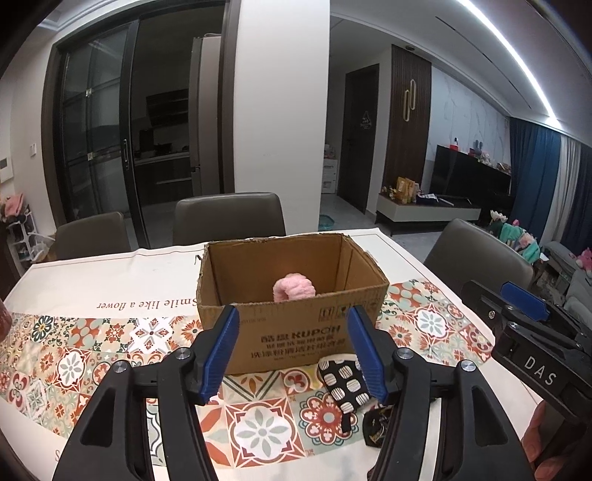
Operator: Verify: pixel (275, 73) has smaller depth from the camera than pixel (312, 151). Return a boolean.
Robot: true
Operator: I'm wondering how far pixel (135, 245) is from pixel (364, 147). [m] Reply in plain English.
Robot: The vector from pixel (364, 147) to pixel (135, 245) has a length of 2.94 m.
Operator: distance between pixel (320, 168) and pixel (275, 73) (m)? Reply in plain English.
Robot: Pixel (320, 168) and pixel (275, 73) are 0.71 m apart.
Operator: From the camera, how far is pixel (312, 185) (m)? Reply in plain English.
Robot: The picture puts pixel (312, 185) at a depth of 1.52 m.
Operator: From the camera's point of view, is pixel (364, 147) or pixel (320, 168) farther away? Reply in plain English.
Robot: Between pixel (320, 168) and pixel (364, 147), the greater distance from the camera belongs to pixel (364, 147).
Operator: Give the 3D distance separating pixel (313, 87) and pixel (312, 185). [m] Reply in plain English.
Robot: Pixel (313, 87) and pixel (312, 185) sit about 0.68 m from each other.
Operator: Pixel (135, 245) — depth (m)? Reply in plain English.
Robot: In this image, the depth of pixel (135, 245) is roughly 1.51 m.
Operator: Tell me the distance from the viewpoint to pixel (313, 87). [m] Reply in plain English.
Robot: From the lens, pixel (313, 87) is about 1.17 m away.
